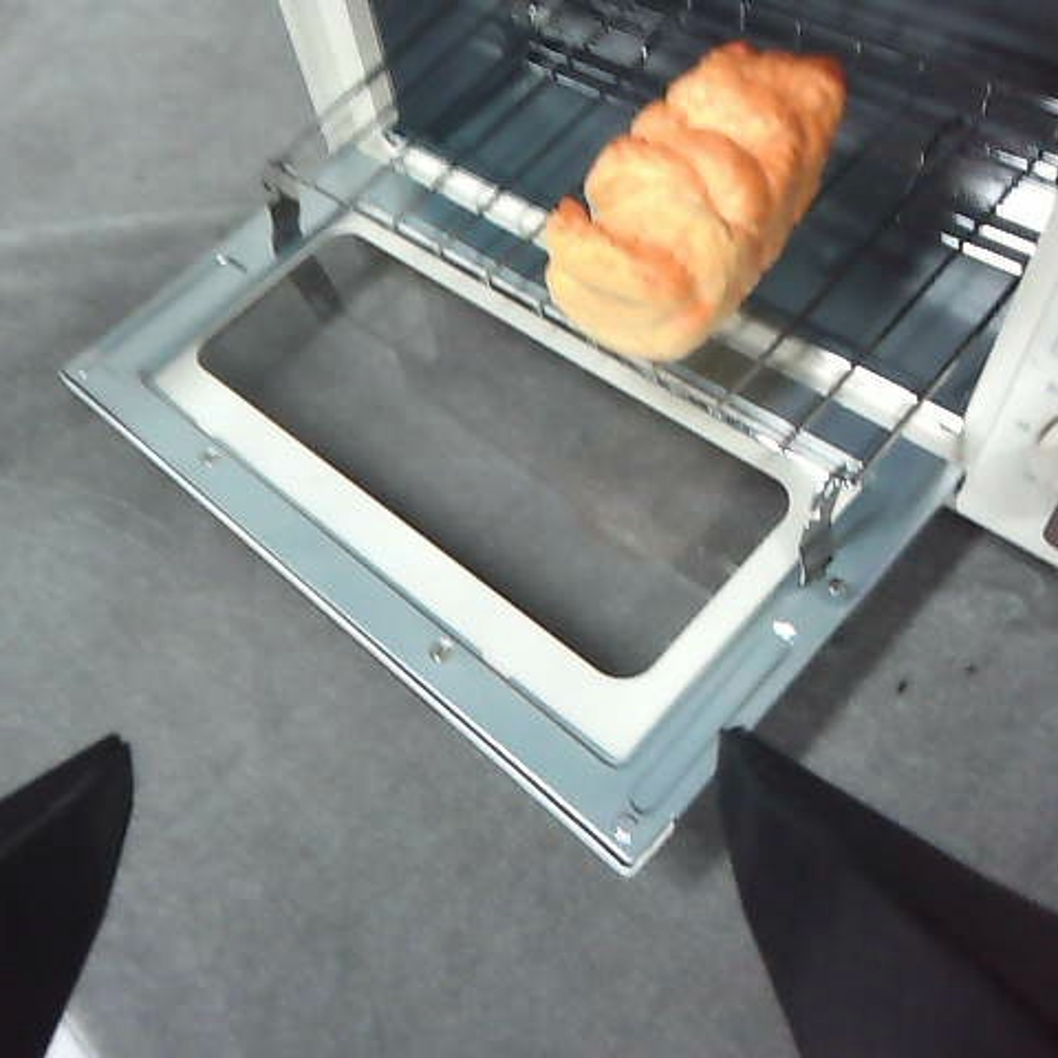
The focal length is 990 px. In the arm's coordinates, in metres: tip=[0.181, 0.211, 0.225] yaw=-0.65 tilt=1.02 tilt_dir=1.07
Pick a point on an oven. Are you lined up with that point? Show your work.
Oven: at (598, 549)
Going straight down, the gripper lands at: (588, 1045)
Offset right in the picture: about 0.020 m
Offset up in the picture: about 0.164 m
Picture right, in the arm's axes = (cos(yaw), sin(yaw)) = (cos(-0.65), sin(-0.65)) = (0.796, -0.605)
Picture up, in the arm's axes = (-sin(yaw), cos(yaw)) = (0.605, 0.796)
Move = offset right * picture right + offset up * picture up = 0.020 * (0.796, -0.605) + 0.164 * (0.605, 0.796) = (0.115, 0.118) m
Target = tip + move = (0.181, 0.211) + (0.115, 0.118) = (0.296, 0.329) m
Distance to move = sqrt(0.115^2 + 0.118^2) = 0.165 m
Lined up (within 0.02 m)? 0.165 >= 0.02, so no
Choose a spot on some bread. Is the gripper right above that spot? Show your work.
Bread: at (697, 197)
Going straight down, the gripper lands at: (588, 1045)
Offset right in the picture: about 0.062 m
Offset up in the picture: about 0.207 m
Picture right, in the arm's axes = (cos(yaw), sin(yaw)) = (cos(-0.65), sin(-0.65)) = (0.796, -0.605)
Picture up, in the arm's axes = (-sin(yaw), cos(yaw)) = (0.605, 0.796)
Move = offset right * picture right + offset up * picture up = 0.062 * (0.796, -0.605) + 0.207 * (0.605, 0.796) = (0.175, 0.127) m
Target = tip + move = (0.181, 0.211) + (0.175, 0.127) = (0.356, 0.338) m
Distance to move = sqrt(0.175^2 + 0.127^2) = 0.216 m
Lined up (within 0.02 m)? 0.216 >= 0.02, so no
